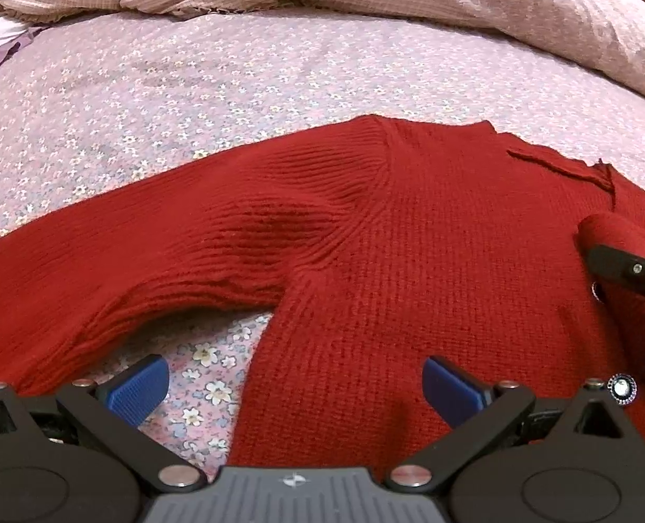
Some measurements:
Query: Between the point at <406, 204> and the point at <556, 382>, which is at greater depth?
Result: The point at <406, 204>
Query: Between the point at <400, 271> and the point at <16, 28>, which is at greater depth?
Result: The point at <16, 28>
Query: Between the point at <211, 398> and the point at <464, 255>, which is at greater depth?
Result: The point at <464, 255>
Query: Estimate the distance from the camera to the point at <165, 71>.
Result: 14.7 in
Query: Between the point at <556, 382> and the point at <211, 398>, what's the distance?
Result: 7.1 in
